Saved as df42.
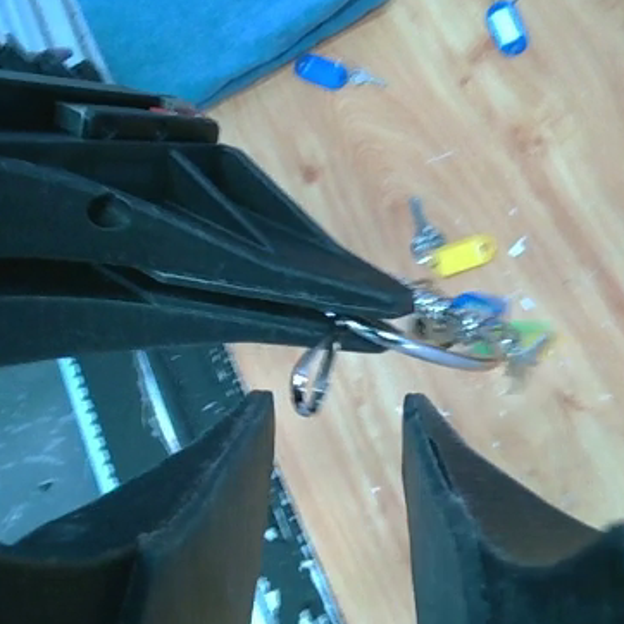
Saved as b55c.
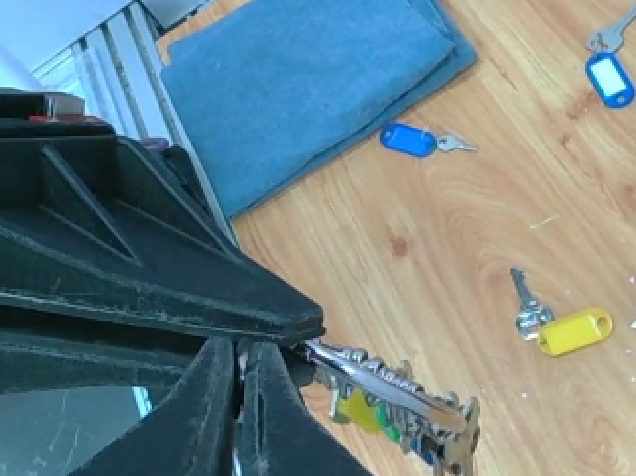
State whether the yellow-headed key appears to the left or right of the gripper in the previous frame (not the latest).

Right.

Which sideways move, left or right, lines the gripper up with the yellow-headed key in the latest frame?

Right.

